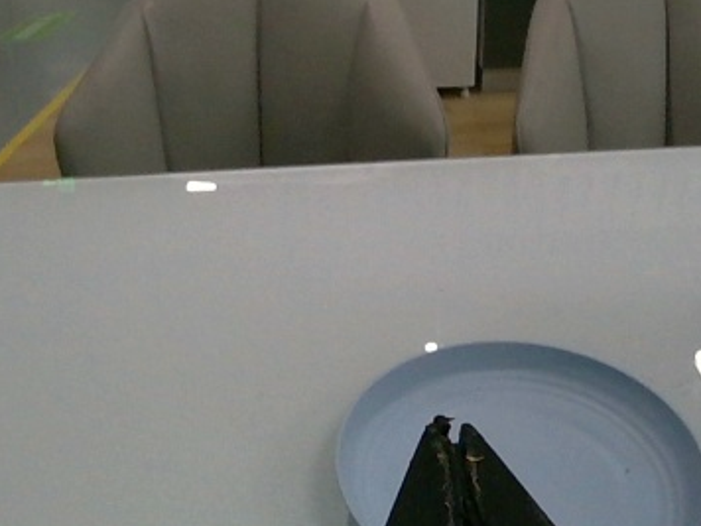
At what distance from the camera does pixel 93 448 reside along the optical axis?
48.7 centimetres

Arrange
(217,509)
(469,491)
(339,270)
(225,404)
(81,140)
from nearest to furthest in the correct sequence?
(469,491)
(217,509)
(225,404)
(339,270)
(81,140)

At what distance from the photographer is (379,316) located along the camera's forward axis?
1.958ft

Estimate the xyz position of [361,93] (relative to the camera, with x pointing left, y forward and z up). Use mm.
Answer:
(-14, 992, 214)

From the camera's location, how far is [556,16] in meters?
0.987

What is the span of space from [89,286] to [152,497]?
0.259m

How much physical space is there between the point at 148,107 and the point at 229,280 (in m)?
0.457

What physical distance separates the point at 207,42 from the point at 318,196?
0.361 meters

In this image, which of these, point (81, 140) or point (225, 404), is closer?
point (225, 404)

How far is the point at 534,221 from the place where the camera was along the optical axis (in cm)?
72.2

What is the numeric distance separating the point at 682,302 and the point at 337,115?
556mm

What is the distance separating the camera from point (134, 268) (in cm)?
68.0

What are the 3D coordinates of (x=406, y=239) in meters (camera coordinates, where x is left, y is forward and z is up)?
(-0.050, 0.704, 0.021)

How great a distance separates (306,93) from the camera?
1.029 metres

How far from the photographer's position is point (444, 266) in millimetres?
659

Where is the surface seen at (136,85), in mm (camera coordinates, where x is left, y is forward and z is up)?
(274, 1011, 228)

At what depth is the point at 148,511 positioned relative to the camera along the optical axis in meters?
0.440

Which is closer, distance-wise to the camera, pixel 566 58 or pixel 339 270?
pixel 339 270

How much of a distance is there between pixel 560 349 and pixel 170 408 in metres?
0.256

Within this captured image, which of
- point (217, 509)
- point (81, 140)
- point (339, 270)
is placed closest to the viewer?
point (217, 509)

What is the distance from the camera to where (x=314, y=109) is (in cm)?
103.2

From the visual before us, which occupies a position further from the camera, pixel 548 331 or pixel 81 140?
pixel 81 140

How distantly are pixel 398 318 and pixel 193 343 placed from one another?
0.153 meters
